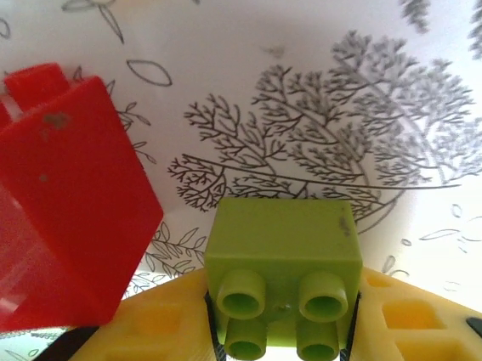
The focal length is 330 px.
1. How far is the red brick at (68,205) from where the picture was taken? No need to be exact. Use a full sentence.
The red brick at (68,205) is at a depth of 6 cm.
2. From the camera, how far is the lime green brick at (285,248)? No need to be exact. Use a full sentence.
By my estimate, the lime green brick at (285,248) is 7 cm from the camera.
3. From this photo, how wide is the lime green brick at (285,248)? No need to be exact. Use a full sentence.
The lime green brick at (285,248) measures 3 cm across.
